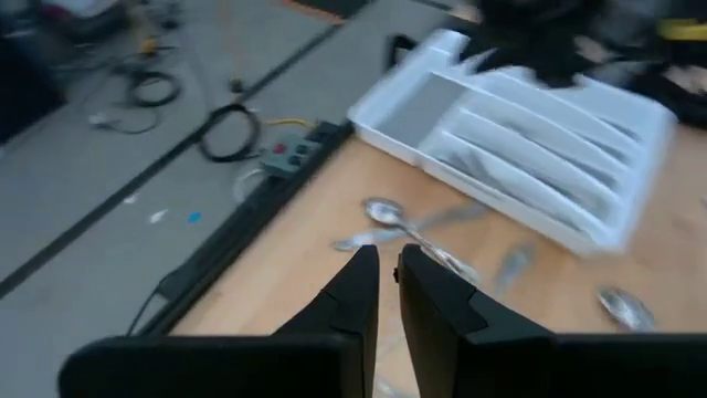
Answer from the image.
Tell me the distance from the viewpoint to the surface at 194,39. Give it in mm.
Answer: about 2360 mm
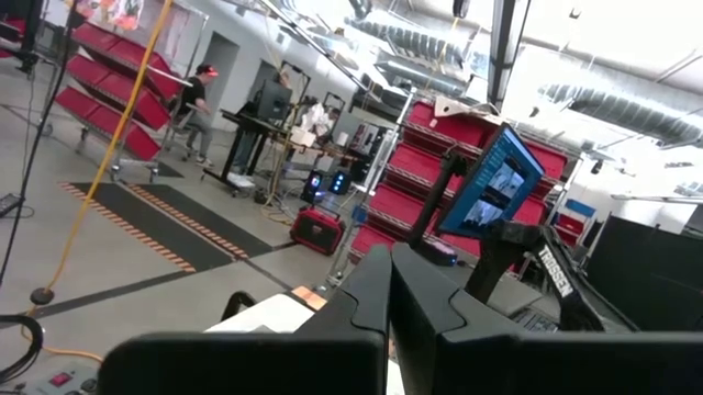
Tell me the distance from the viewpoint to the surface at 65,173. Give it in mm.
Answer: about 3063 mm
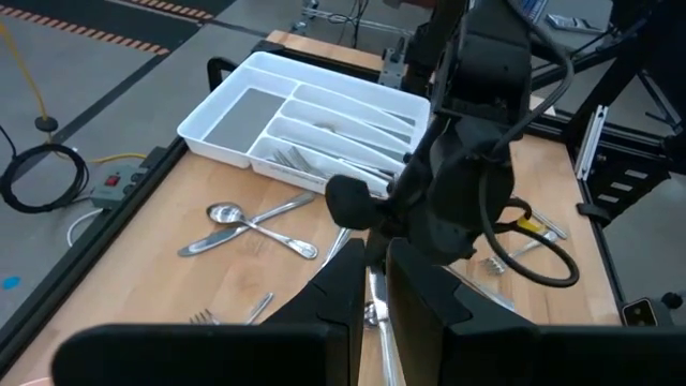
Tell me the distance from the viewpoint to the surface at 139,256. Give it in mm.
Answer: about 457 mm
